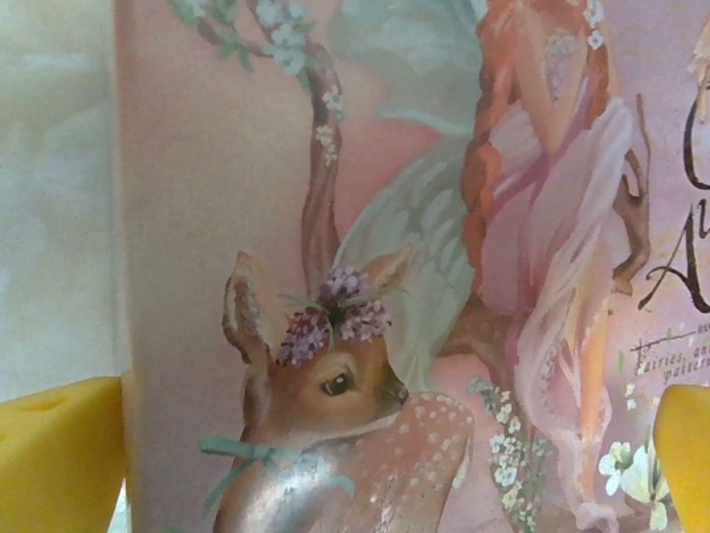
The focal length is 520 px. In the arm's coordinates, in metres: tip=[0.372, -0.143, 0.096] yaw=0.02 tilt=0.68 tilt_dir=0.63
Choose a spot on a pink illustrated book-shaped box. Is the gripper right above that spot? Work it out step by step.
Pink illustrated book-shaped box: at (470, 165)
Spot straight below the gripper: (397, 409)
Error right in the picture ≈ 0.011 m
Error up in the picture ≈ 0.044 m
Picture right, in the arm's axes = (cos(yaw), sin(yaw)) = (cos(0.02), sin(0.02)) = (1.000, 0.020)
Picture up, in the arm's axes = (-sin(yaw), cos(yaw)) = (-0.020, 1.000)
Move = error right × picture right + error up × picture up = 0.011 × (1.000, 0.020) + 0.044 × (-0.020, 1.000) = (0.010, 0.044) m
Target = tip + move = (0.372, -0.143) + (0.010, 0.044) = (0.382, -0.099) m
Distance to move = √(0.010² + 0.044²) = 0.045 m
Lined up (within 0.02 m)? 0.045 ≥ 0.02, so no
